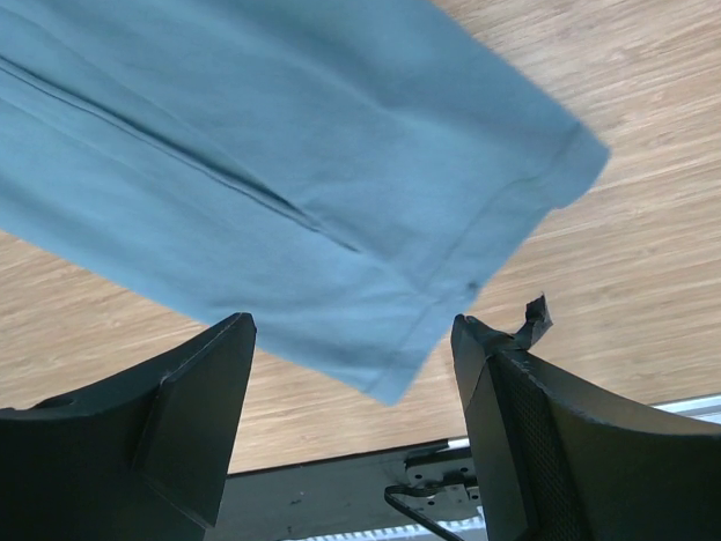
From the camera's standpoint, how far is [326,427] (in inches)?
15.07

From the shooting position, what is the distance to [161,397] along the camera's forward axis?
3.18 inches

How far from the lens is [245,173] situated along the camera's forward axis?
26.9cm

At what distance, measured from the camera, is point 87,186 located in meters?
0.278

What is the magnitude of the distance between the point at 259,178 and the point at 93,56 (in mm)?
107

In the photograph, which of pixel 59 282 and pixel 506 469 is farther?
pixel 59 282

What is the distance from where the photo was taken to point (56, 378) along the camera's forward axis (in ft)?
1.241

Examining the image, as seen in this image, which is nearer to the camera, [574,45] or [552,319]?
[574,45]

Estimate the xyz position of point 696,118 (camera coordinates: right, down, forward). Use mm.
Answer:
(175, -79, 234)

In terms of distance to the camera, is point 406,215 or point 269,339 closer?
point 406,215

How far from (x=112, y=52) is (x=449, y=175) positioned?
0.194 meters

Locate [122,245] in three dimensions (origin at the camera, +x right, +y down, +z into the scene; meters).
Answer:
(-0.159, -0.017, 0.300)

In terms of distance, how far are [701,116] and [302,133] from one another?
0.692 feet

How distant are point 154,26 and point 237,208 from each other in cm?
10.5

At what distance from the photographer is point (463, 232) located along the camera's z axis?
27.6 cm

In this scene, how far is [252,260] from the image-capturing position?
298mm

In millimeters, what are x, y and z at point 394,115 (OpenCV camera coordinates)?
(18, -83, 241)

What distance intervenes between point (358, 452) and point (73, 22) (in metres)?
0.363

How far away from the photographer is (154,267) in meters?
0.308

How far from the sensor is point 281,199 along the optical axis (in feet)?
0.899

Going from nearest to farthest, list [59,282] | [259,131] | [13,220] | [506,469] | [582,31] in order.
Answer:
[506,469] < [582,31] < [259,131] < [13,220] < [59,282]

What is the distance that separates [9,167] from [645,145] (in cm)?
37.0

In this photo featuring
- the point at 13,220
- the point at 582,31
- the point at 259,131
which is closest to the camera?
the point at 582,31
